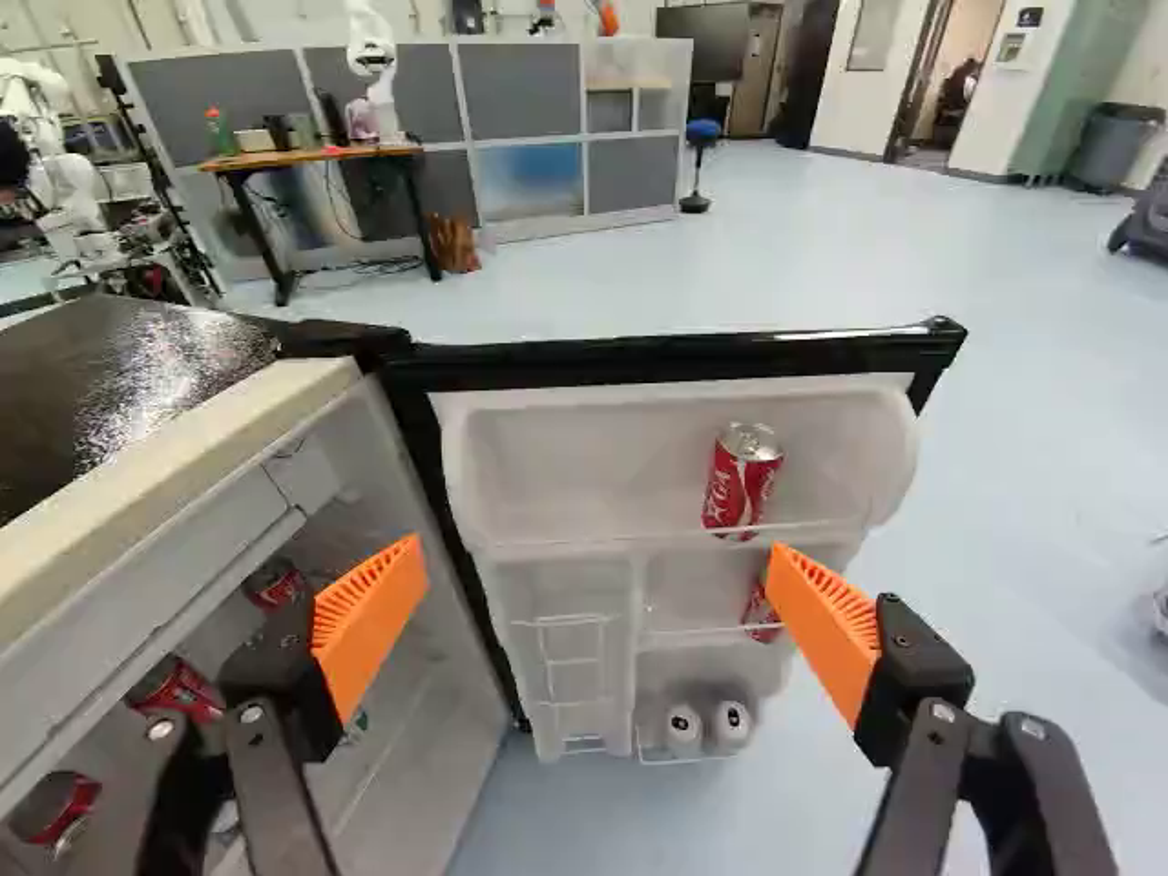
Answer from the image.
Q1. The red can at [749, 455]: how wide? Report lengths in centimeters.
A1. Around 5.1 centimeters, I'd say.

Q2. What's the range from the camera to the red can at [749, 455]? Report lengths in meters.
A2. I'd say 0.359 meters.

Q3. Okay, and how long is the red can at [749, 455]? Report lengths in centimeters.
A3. 9.4 centimeters, roughly.

